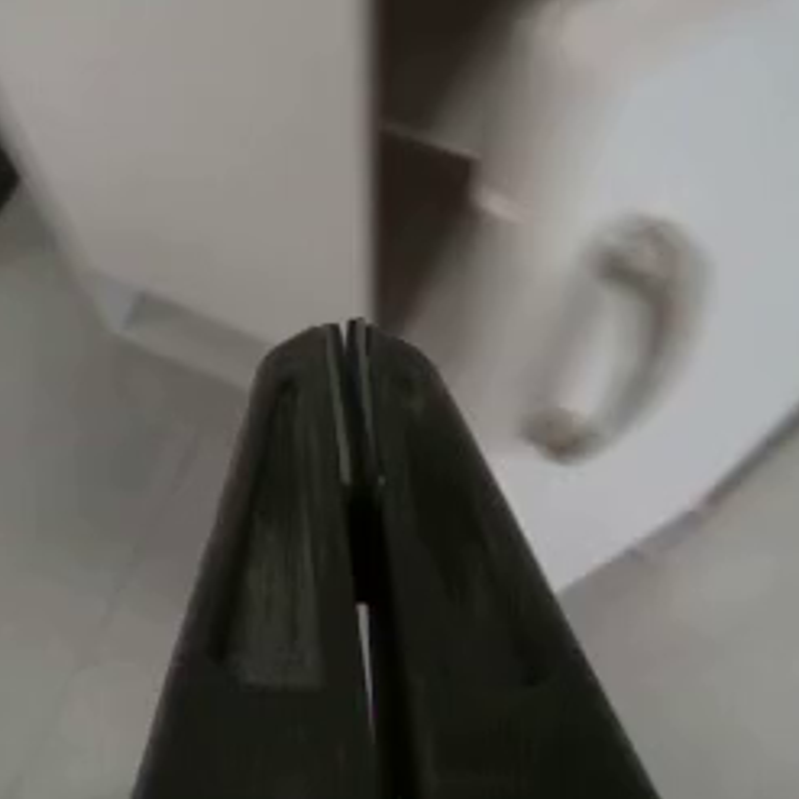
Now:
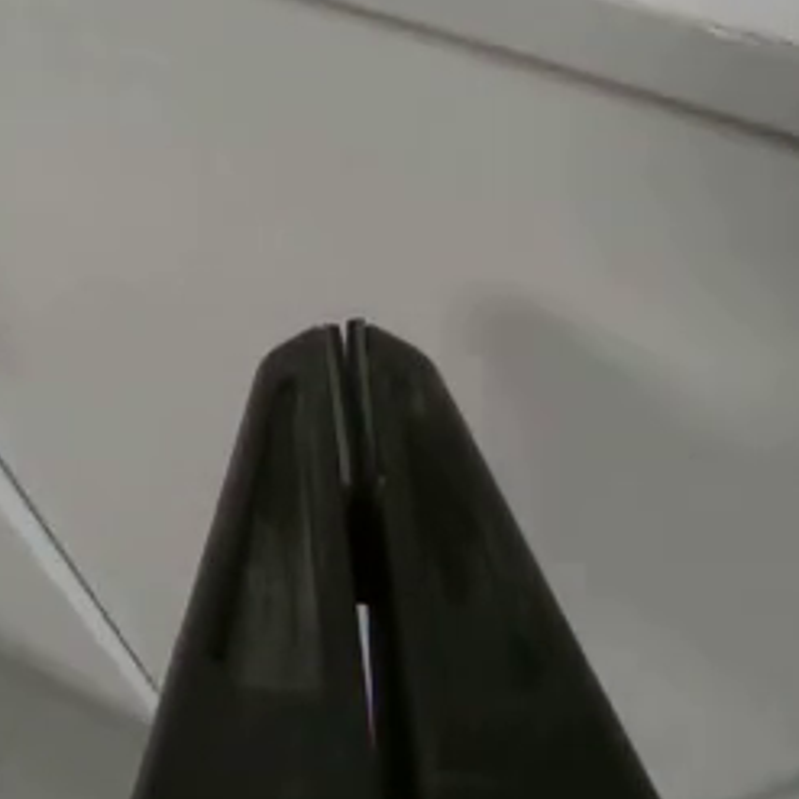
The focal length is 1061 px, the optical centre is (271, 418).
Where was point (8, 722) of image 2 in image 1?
[194, 431]
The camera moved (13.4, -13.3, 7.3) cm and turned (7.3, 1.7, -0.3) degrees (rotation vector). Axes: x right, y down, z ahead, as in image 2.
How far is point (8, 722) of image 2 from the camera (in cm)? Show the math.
Same point in image 1: (194, 431)
Lens distortion: small
Without the rotation = (194, 431) rotated by (-7.3, -1.7, 0.3) degrees = (161, 567)
Parallax in y = 567 − 722 = -155 px
Pixels from centre = 567 − 418 = 149 px
Depth = (focal length × move down − pixels from centre × move ahead) ÷ parallax = (1061 × (-13.3) − 149 × 7.3) ÷ (-155) = (-14111.3 − 1087.7) ÷ (-155) = -15199 ÷ (-155) = 98.1 cm
